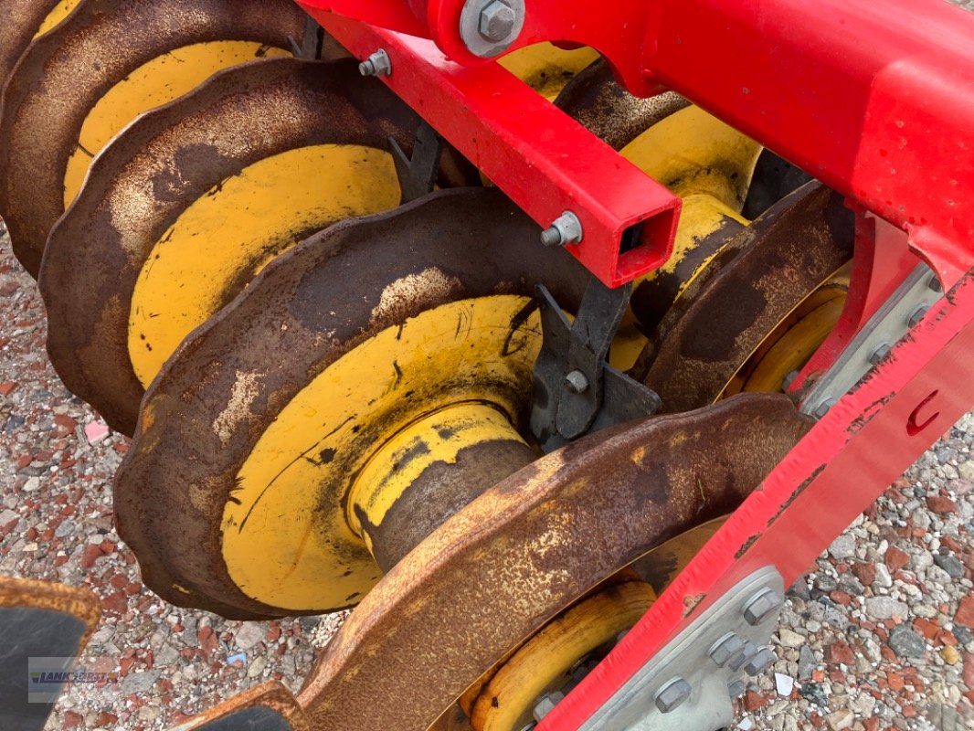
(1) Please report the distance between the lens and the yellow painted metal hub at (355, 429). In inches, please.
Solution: 47.1
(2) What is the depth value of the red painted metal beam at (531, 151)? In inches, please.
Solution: 41.8
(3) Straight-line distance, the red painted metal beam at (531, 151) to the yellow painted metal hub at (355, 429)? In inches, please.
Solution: 12.4
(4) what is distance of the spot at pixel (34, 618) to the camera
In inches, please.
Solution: 30.8
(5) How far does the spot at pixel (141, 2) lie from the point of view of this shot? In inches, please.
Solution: 58.8
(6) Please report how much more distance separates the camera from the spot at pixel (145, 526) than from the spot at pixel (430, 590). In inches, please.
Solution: 8.8
